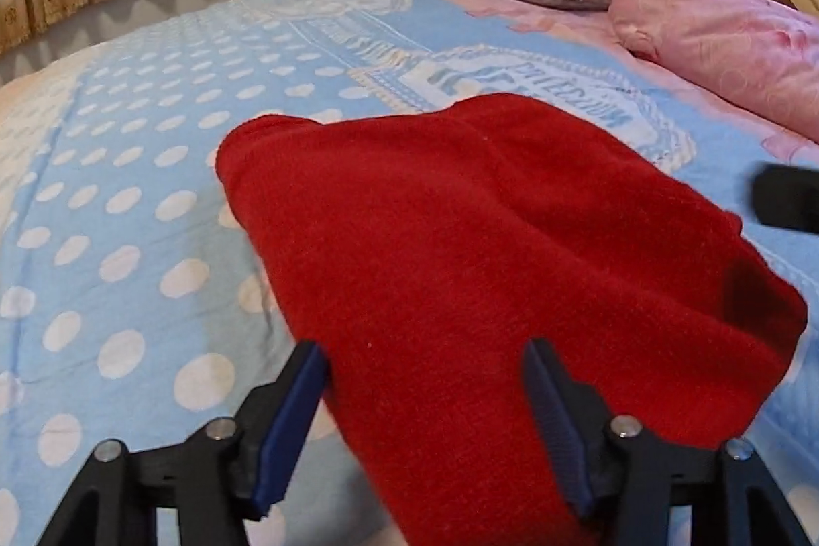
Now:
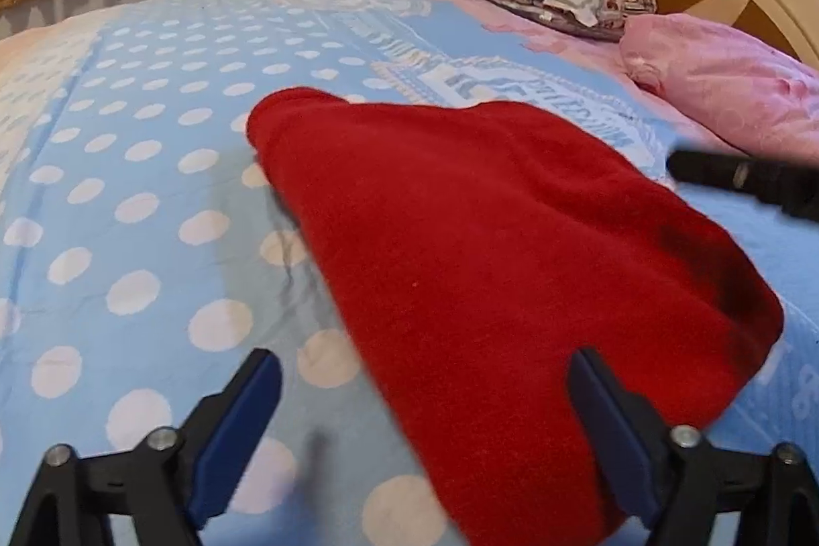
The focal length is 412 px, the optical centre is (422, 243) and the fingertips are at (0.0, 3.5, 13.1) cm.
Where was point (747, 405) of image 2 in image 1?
[773, 409]
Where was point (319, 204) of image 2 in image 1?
[283, 250]
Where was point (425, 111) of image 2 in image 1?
[392, 123]
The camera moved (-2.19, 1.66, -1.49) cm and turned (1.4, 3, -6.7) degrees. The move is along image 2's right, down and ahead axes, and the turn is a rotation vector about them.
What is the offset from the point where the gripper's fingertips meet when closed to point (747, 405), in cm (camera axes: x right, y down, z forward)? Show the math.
Match in image 1: (773, 409)
Lens distortion: too large to triangulate
Depth by eye ≈ 15.6 cm
Right of the camera ≈ 17.4 cm
Down from the camera ≈ 8.7 cm
Offset = (right, down, depth) - fingertips = (17.4, 8.7, 15.6) - (0.0, 3.5, 13.1) = (17.4, 5.2, 2.5) cm
Between the fingers? no
